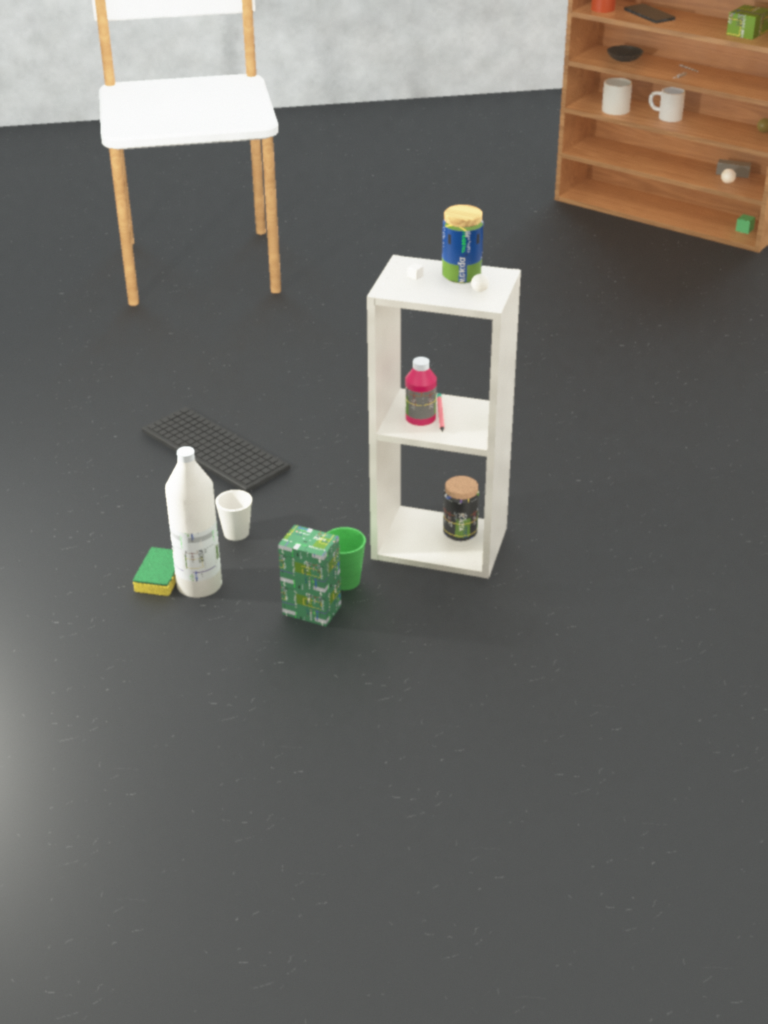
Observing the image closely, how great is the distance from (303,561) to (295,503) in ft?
1.365

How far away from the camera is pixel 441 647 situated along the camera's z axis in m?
2.630

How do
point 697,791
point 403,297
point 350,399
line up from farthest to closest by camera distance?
1. point 350,399
2. point 403,297
3. point 697,791

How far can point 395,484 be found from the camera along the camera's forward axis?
289.9cm

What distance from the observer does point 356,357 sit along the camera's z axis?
11.538ft

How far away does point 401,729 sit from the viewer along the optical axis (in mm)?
2456

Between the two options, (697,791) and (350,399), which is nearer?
(697,791)

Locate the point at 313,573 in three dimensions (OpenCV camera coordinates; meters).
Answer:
(-0.130, 0.114, 2.616)

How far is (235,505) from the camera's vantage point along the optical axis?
2.918 metres

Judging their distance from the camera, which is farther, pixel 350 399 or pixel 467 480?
pixel 350 399

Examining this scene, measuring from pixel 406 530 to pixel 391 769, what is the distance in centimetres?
65.8

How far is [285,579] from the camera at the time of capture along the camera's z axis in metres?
2.655

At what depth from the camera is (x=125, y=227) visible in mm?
3621

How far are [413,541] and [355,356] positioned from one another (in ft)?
2.616

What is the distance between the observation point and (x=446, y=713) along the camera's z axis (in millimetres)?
2487

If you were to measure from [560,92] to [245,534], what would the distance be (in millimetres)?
2810

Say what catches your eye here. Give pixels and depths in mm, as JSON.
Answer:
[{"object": "sponge", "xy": [156, 573], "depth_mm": 2767}, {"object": "bottle", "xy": [193, 527], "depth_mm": 2656}]

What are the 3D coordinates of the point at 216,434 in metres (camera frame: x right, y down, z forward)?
(-0.379, -0.175, 3.201)
